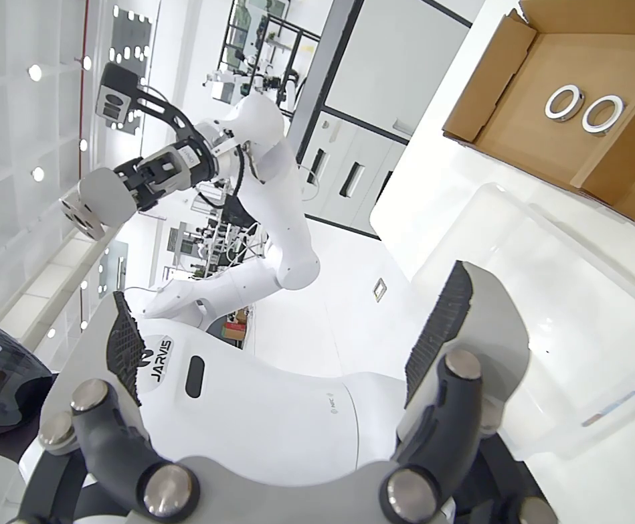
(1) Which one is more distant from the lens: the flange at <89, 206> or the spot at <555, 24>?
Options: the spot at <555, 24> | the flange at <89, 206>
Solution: the spot at <555, 24>
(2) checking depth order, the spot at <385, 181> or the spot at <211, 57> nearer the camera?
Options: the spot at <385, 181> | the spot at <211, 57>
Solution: the spot at <385, 181>
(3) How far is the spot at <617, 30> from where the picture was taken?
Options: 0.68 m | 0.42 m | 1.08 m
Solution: 0.42 m
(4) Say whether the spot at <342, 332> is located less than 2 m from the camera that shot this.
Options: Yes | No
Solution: No
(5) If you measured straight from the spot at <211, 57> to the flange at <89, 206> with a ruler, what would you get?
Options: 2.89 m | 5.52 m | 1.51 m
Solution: 5.52 m
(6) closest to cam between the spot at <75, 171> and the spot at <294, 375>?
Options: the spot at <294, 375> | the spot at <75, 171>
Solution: the spot at <294, 375>
